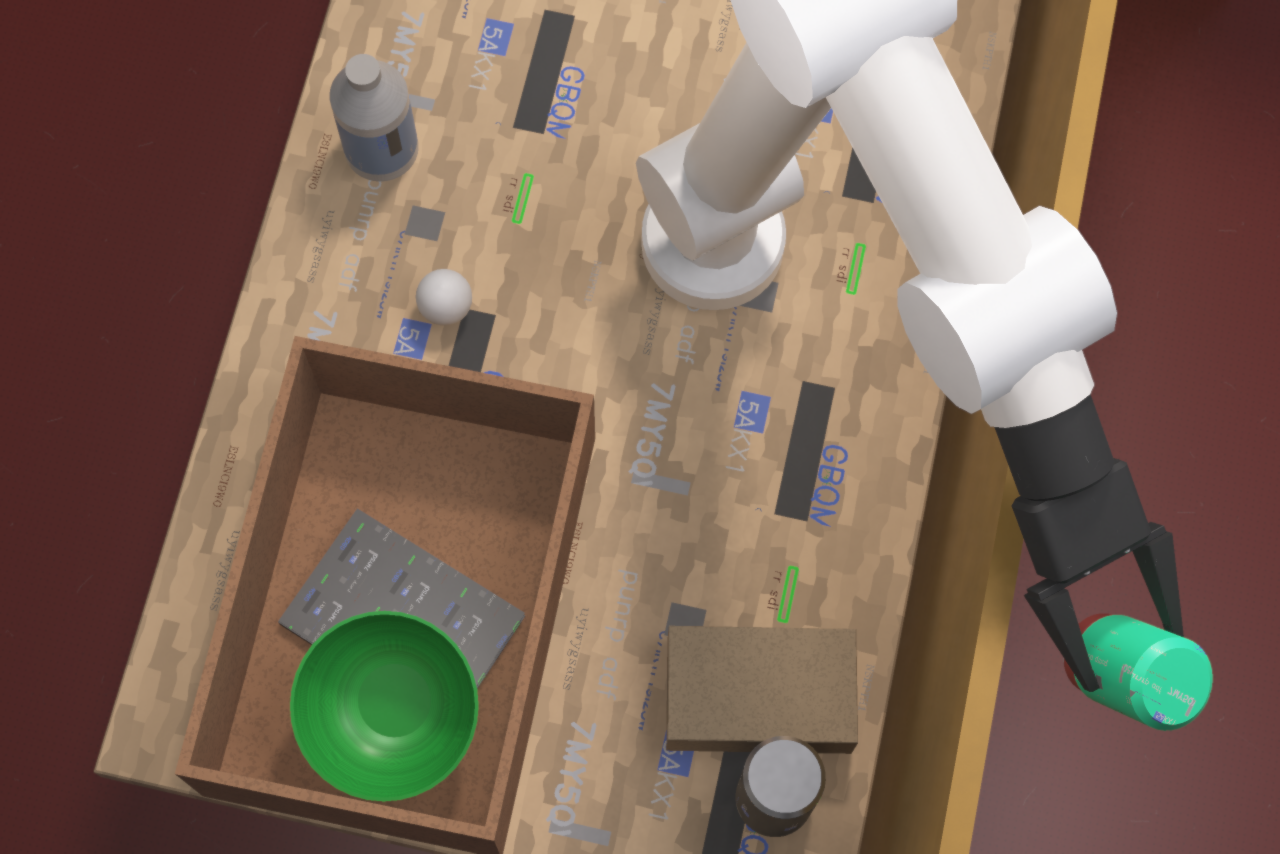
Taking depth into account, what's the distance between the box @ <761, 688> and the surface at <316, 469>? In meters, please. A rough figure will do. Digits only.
0.4
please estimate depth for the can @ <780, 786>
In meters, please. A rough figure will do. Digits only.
1.7
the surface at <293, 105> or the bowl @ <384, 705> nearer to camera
bowl @ <384, 705>
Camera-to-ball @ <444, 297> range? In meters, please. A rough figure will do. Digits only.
1.9
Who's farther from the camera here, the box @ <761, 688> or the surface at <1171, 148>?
surface at <1171, 148>
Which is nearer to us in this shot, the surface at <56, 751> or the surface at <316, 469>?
surface at <316, 469>
